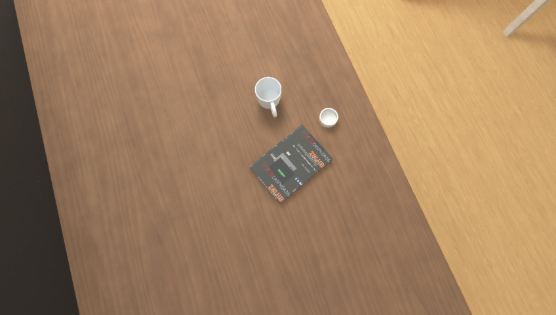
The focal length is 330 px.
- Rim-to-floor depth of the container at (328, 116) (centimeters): 1.8
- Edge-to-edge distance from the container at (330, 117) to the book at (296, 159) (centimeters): 4.5
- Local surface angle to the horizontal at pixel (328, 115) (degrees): 0
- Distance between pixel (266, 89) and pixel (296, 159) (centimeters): 22.7
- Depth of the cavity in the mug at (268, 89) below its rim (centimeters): 6.0
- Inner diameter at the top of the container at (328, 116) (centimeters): 4.7
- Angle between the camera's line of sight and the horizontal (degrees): 76
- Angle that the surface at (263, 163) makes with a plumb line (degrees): 90
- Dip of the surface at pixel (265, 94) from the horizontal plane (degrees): 1
